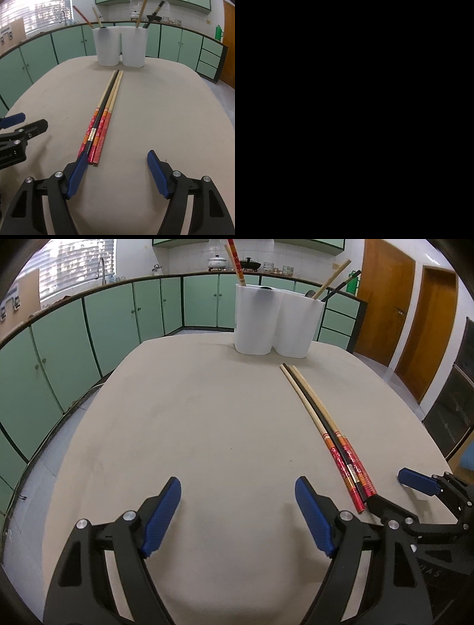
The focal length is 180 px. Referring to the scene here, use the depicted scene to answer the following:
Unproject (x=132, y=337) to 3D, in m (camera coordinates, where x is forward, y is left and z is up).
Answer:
(1.215, 0.913, 0.829)

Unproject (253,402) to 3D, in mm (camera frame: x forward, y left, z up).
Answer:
(208, -18, 36)

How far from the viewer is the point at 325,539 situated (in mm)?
63

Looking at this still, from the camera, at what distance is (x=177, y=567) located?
0.299 feet

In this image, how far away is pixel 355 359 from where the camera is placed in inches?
14.76

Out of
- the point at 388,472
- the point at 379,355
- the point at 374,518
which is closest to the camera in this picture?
the point at 374,518

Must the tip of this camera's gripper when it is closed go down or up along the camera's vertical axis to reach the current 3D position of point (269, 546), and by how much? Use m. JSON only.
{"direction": "down", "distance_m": 0.042}

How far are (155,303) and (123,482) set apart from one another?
191.2 cm

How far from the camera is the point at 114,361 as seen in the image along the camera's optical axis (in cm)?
114.0

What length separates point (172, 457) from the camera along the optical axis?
150mm

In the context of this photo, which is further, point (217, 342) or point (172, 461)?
point (217, 342)

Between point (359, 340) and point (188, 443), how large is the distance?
2901 mm

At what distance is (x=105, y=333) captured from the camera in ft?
3.04

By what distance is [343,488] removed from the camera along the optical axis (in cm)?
13.7

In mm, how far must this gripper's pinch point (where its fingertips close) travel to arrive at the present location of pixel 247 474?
16

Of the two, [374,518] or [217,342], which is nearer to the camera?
[374,518]

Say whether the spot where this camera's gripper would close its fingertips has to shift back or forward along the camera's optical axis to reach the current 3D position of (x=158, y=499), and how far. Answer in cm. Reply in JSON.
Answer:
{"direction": "back", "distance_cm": 4.3}

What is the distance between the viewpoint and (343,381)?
10.57 inches

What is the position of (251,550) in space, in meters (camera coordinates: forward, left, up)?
(0.104, -0.008, -0.077)

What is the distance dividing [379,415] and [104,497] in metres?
0.35

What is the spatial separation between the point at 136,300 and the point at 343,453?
1748mm

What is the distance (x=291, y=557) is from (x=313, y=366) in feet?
0.98

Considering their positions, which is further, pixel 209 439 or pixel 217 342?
pixel 217 342

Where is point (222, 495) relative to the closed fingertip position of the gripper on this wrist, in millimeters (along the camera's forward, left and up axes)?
(0, 11, -11)

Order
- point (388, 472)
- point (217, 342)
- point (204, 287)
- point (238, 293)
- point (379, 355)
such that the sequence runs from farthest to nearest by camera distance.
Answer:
point (379, 355), point (204, 287), point (217, 342), point (238, 293), point (388, 472)

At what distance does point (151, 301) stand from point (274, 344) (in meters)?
1.69

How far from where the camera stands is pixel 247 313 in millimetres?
237
